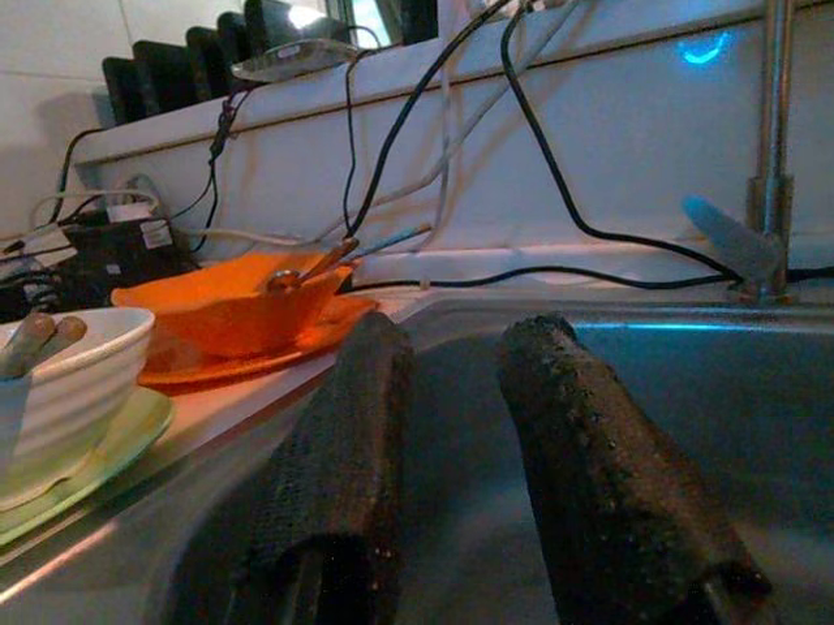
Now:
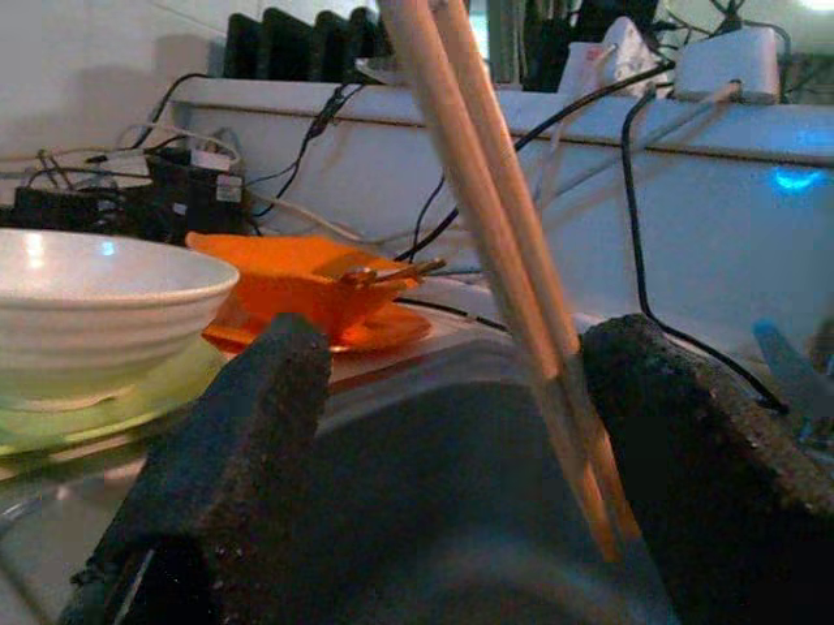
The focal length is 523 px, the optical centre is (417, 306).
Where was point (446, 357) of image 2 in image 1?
[406, 330]
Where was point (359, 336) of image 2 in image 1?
[315, 337]
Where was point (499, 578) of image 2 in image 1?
[522, 522]
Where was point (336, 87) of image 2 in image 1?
[224, 101]
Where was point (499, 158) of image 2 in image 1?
moved
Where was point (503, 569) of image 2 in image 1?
[523, 512]
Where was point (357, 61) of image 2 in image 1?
[233, 68]
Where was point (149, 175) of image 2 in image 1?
[72, 245]
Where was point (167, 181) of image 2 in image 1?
[90, 246]
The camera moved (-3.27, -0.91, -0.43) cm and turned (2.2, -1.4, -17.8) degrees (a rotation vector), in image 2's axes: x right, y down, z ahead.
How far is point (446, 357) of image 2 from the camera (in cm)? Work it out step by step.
Same point in image 1: (406, 330)
Lens distortion: small
Corrected for the turn = (406, 330) rotated by (-2.2, 1.4, 17.8) degrees = (409, 347)
Shift in x = 409 − 446 = -37 px
Pixels from centre = 409 − 417 = -8 px
Depth = (focal length × move right − pixels from centre × move ahead) ÷ shift = (523 × (-3.27) − (-8) × (-0.43)) ÷ (-37) = (-1710.21 − 3.44) ÷ (-37) = -1713.65 ÷ (-37) = 46.3 cm
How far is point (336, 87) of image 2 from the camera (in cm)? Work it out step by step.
Same point in image 1: (224, 101)
Lens distortion: small
Corrected for the turn = (224, 101) rotated by (-2.2, 1.4, 17.8) degrees = (308, 79)
Shift in x = 308 − 336 = -28 px
Pixels from centre = 308 − 417 = -109 px
Depth = (focal length × move right − pixels from centre × move ahead) ÷ shift = (523 × (-3.27) − (-109) × (-0.43)) ÷ (-28) = (-1710.21 − 46.87) ÷ (-28) = -1757.08 ÷ (-28) = 62.8 cm
